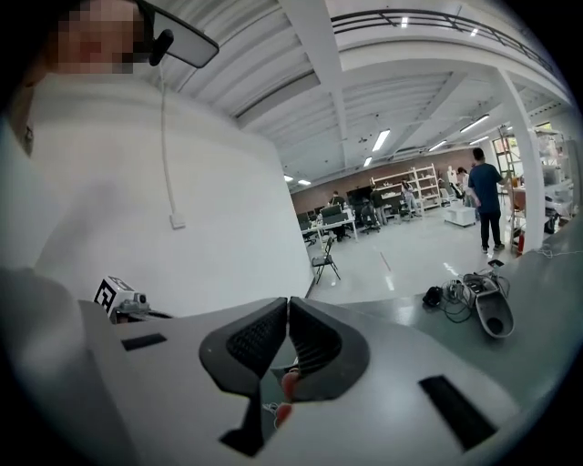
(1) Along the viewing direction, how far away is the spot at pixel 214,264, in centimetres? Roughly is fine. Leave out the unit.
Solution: 93
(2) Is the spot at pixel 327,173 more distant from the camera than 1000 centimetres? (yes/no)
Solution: No
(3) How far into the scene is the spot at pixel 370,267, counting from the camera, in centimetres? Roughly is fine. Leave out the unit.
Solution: 253
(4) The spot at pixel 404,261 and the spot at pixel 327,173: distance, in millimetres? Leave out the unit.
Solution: 4135
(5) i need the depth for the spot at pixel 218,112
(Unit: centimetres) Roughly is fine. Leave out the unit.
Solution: 118
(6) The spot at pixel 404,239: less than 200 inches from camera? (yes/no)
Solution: Yes
